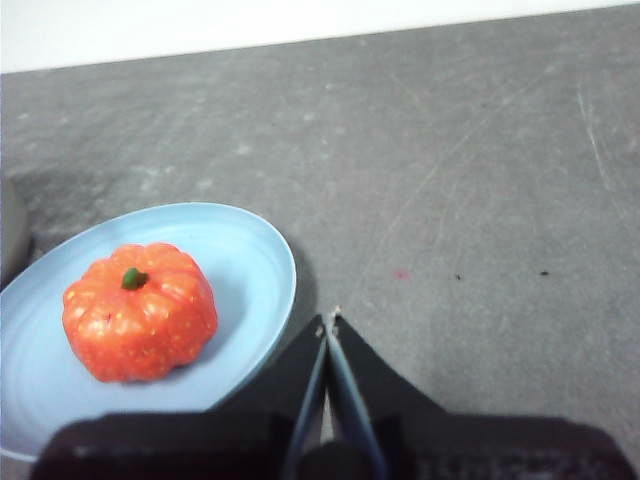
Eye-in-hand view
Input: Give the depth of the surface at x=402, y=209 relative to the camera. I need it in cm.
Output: 35.6
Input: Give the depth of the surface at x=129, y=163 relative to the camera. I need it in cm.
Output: 47.4
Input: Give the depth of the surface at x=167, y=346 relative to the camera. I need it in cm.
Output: 23.7
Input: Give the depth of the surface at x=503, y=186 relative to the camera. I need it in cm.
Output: 36.1
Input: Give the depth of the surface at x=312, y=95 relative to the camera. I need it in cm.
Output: 54.9
